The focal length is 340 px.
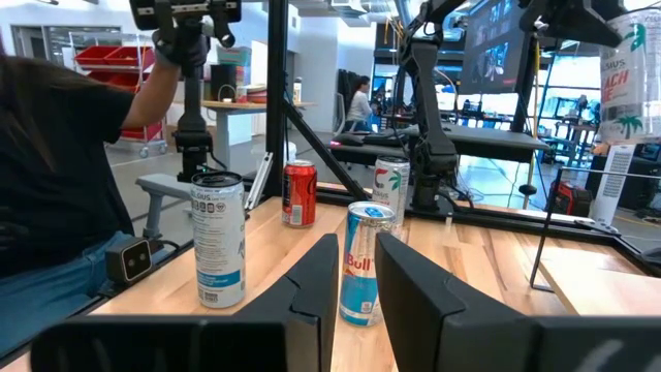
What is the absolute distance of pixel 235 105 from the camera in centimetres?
207.1

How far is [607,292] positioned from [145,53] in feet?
13.655

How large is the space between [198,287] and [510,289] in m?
0.426

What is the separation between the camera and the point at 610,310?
358 millimetres

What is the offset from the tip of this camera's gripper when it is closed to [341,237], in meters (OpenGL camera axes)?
(0.014, -0.069, -0.498)

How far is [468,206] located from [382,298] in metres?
0.776

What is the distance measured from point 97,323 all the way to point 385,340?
0.367 metres

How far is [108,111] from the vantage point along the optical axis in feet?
1.979

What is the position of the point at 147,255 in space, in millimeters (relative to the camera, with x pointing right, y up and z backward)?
(-237, -88, -435)

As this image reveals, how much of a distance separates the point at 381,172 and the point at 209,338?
512 millimetres

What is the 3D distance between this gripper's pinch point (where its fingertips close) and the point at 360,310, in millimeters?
285

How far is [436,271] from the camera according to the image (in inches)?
3.01

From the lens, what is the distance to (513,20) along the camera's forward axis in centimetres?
95.9

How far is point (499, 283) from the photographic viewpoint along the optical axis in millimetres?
494

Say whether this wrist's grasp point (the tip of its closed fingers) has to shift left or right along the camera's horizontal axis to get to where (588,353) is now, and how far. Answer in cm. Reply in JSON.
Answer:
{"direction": "right", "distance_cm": 1.8}

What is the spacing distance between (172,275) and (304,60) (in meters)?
4.849

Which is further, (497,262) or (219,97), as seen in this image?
(219,97)

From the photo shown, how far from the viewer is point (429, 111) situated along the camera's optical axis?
71.2cm

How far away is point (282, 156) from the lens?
782mm

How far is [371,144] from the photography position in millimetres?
1257

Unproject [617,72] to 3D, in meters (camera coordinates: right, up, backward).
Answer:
(0.362, 0.145, -0.414)

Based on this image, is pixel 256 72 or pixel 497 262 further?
pixel 256 72

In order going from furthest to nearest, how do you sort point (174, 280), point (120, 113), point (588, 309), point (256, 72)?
point (256, 72), point (120, 113), point (174, 280), point (588, 309)

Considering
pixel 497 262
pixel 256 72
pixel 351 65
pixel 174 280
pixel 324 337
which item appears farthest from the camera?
pixel 351 65

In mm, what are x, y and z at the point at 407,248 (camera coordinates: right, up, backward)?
(22, -16, -91)

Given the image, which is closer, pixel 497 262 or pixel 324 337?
pixel 324 337

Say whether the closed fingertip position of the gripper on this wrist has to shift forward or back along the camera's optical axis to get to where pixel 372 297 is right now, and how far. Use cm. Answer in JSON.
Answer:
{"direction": "forward", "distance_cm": 25.7}
